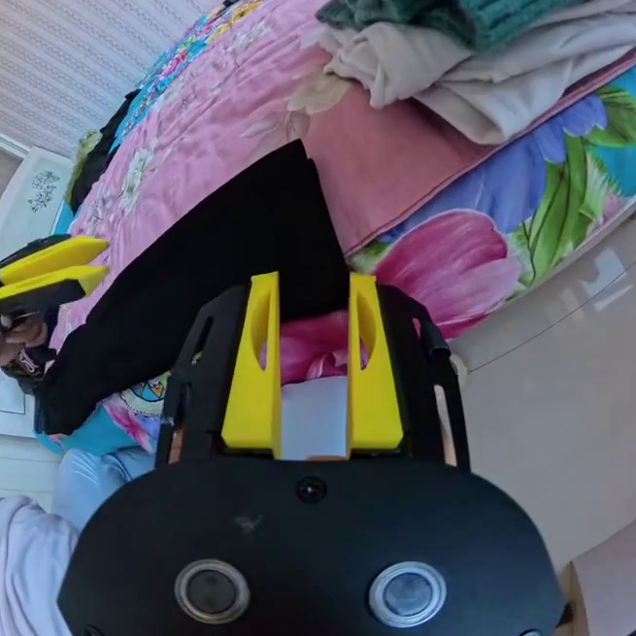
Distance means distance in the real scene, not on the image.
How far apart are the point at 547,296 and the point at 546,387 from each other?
21.4 cm

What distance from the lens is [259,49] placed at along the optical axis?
28.3 cm

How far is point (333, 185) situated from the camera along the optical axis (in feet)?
0.56

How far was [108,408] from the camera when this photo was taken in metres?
0.35

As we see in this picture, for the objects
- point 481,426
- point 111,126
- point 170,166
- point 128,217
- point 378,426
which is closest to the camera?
point 378,426

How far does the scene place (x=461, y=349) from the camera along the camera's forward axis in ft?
2.00

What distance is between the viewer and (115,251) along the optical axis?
38.4 centimetres

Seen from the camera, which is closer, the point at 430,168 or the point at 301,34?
the point at 430,168

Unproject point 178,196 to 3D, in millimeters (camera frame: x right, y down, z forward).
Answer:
(-169, -140, 278)

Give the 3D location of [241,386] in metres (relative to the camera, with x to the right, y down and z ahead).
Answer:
(-0.021, 0.019, 0.074)

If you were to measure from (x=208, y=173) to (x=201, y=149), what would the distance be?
62mm

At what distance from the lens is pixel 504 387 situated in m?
0.55

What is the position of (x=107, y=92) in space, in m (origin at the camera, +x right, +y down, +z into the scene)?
(-1.400, -1.398, 1.039)

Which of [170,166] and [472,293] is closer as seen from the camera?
[472,293]

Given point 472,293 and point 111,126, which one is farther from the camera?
point 111,126

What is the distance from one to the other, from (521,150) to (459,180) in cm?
4.5

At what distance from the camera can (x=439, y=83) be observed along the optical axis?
0.343 feet

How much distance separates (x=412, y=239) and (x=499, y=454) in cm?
64.9

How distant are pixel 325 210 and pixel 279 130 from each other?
0.361ft

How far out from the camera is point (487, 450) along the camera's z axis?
54.2 centimetres

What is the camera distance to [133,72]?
1.01m

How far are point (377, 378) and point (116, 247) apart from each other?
499 millimetres

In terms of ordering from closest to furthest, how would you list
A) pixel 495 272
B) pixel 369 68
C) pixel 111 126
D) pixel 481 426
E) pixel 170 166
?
pixel 369 68 < pixel 495 272 < pixel 170 166 < pixel 481 426 < pixel 111 126
